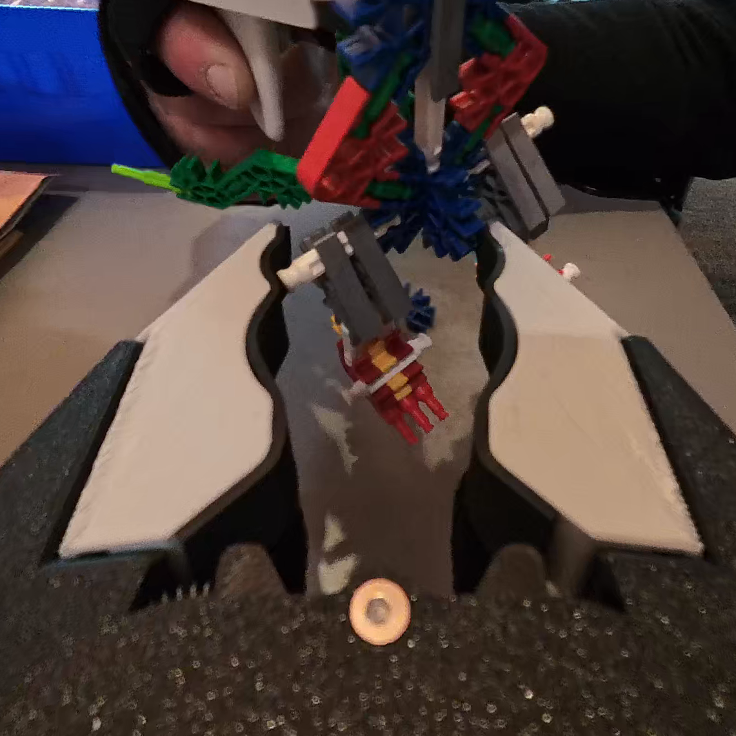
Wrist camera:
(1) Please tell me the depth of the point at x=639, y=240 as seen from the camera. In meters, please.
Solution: About 0.308 m from the camera.
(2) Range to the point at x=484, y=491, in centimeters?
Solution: 7.6 cm.
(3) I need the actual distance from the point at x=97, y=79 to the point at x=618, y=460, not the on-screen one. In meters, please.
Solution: It's about 0.333 m.
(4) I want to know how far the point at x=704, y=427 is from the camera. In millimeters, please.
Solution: Looks like 75 mm.
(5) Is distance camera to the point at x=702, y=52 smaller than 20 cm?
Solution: No
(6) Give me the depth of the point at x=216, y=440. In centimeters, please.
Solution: That's 7.7 cm.
